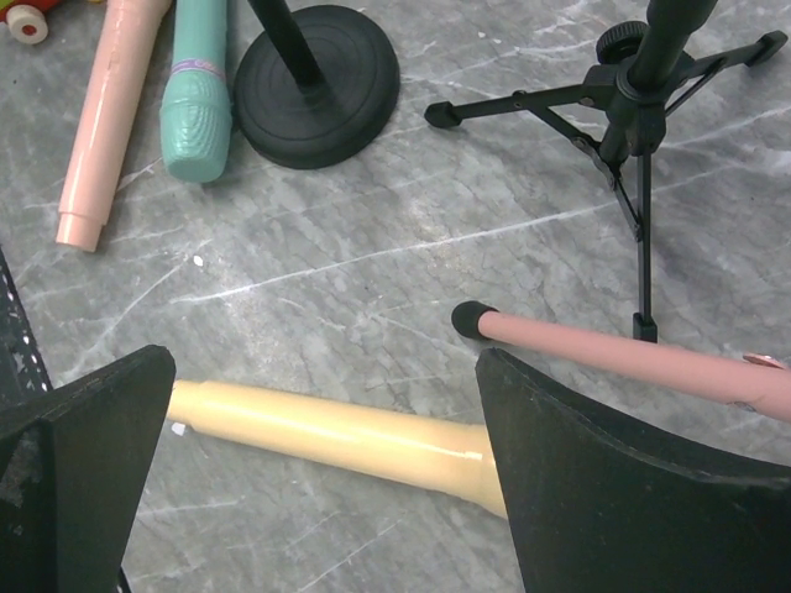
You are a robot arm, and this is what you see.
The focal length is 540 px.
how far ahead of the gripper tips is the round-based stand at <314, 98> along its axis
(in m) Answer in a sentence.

The along-axis distance from the fingertips to the round-based stand at <314, 98> works out to 0.224 meters.

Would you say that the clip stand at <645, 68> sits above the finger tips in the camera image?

Yes.

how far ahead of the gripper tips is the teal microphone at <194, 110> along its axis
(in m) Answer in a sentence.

The along-axis distance from the fingertips to the teal microphone at <194, 110> works out to 0.212 meters.

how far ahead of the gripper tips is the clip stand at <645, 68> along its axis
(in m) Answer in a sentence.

The along-axis distance from the fingertips to the clip stand at <645, 68> works out to 0.111 meters.

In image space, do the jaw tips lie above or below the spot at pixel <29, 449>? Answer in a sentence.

The jaw tips appear above the spot at pixel <29, 449> in the picture.

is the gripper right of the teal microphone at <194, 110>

Yes

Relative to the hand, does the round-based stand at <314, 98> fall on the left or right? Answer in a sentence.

Relative to the end effector, the round-based stand at <314, 98> falls on the left.

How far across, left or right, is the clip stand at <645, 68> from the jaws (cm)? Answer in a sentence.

The left-right offset of the clip stand at <645, 68> with respect to the end effector is 11.9 centimeters to the right.

